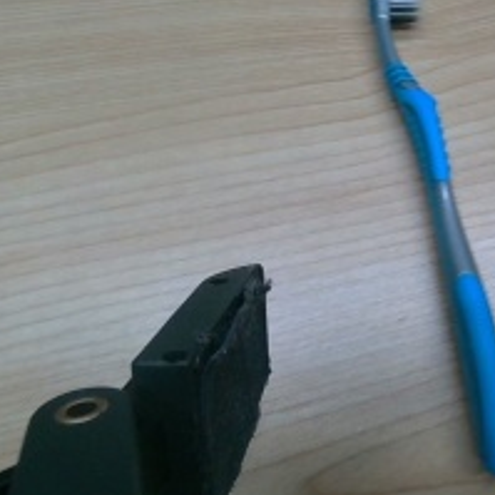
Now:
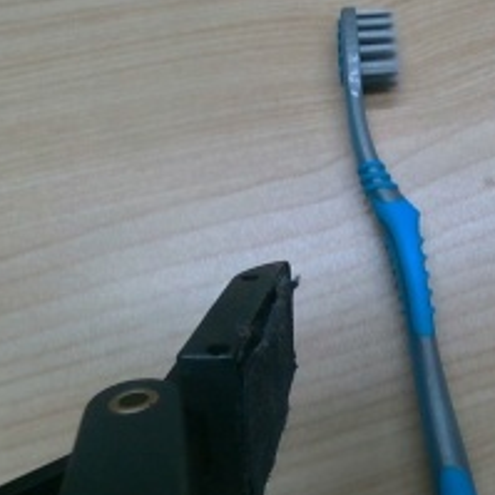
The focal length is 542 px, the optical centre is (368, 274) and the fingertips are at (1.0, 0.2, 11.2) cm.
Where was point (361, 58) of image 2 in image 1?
out of view
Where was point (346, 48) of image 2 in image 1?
out of view
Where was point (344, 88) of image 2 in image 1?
[373, 19]
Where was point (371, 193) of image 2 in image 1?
[396, 86]
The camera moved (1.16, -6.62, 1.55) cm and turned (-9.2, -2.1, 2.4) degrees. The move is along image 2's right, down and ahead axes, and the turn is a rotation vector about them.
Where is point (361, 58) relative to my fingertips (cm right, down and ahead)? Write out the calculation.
Same point in image 1: out of view, so can't triangulate
Estimated depth ≈ 16.0 cm
Right of the camera = (x − centre x) × depth / focal length = (361 − 368) × 16.0 / 542 = -0.2 cm
Down from the camera = (y − centre y) × depth / focal length = (58 − 274) × 16.0 / 542 = -6.4 cm
From the fingertips = (right, down, depth) − fingertips = (-0.2, -6.4, 16.0) − (1.0, 0.2, 11.2) = (-1.2, -6.6, 4.8) cm
Would the fingertips close on that exact spot? no
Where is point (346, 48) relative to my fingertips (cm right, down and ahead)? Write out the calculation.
Same point in image 1: out of view, so can't triangulate
Estimated depth ≈ 15.8 cm
Right of the camera = (x − centre x) × depth / focal length = (346 − 368) × 15.8 / 542 = -0.6 cm
Down from the camera = (y − centre y) × depth / focal length = (48 − 274) × 15.8 / 542 = -6.6 cm
From the fingertips = (right, down, depth) − fingertips = (-0.6, -6.6, 15.8) − (1.0, 0.2, 11.2) = (-1.6, -6.8, 4.6) cm
Would the fingertips close on that exact spot? no
